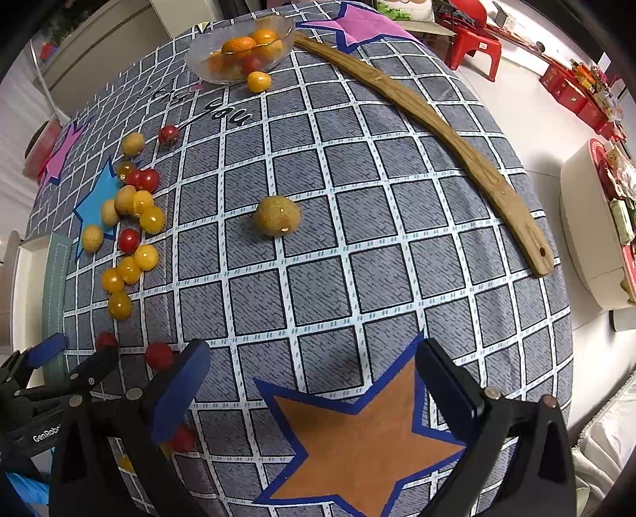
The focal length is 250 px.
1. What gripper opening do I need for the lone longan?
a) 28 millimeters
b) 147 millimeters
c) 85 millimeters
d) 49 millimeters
a) 28 millimeters
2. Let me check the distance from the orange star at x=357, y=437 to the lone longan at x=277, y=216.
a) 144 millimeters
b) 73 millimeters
a) 144 millimeters
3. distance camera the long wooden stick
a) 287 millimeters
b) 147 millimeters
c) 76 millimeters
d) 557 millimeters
b) 147 millimeters
